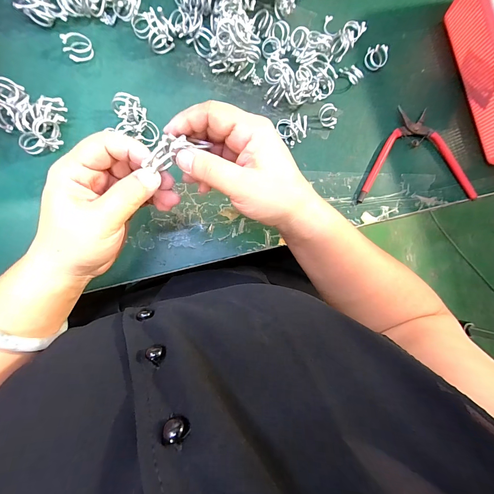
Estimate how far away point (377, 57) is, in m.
0.333
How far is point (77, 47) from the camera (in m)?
0.283
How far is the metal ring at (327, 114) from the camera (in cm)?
32.9
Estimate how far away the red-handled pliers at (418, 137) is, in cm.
34.2
